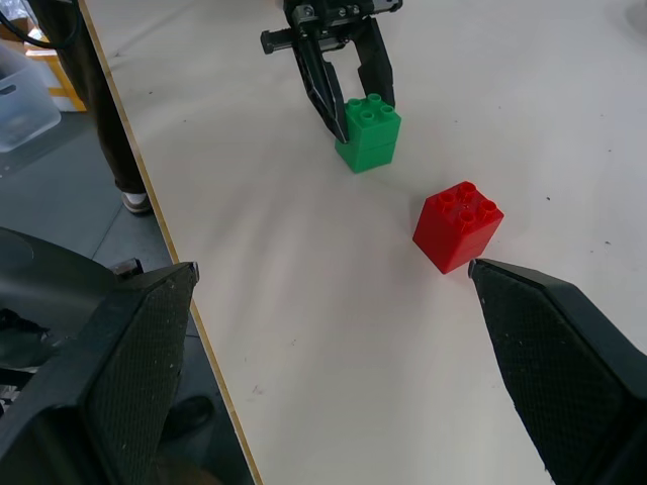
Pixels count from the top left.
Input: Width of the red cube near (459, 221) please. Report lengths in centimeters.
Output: 4.6
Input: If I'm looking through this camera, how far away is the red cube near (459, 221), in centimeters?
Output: 20.5
